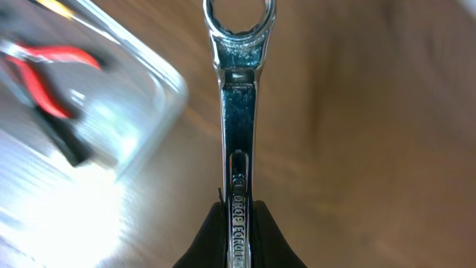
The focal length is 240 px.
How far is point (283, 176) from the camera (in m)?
0.315
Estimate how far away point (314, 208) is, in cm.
32.8
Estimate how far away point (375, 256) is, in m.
0.354
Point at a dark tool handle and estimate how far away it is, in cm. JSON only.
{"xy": [75, 150], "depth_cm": 27.4}
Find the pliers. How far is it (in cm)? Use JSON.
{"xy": [50, 112], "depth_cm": 26.4}
